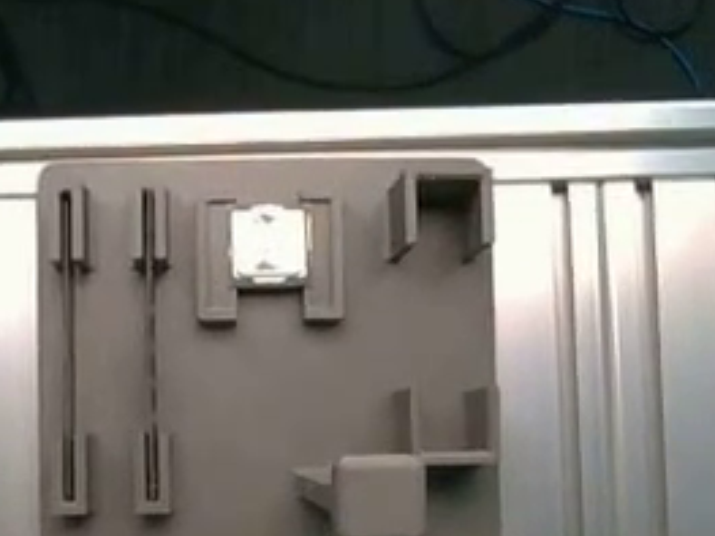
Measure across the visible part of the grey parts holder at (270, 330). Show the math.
True size ≈ 19.8 cm
Opposite edges: (42, 404), (496, 395)
Apparent size = √((496 − 42)² + (404 − 395)²) = 454 px
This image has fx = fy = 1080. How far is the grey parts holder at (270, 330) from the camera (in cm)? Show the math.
Depth = focal length × true size ÷ apparent size = 1080 × 19.8 ÷ 454 = 47.1 cm
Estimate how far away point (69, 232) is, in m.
0.47
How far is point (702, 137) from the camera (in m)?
0.50
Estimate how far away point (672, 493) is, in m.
0.49
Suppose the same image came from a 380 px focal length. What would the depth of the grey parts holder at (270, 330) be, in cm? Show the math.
Depth = focal length × true size ÷ apparent size = 380 × 19.8 ÷ 454 = 16.6 cm
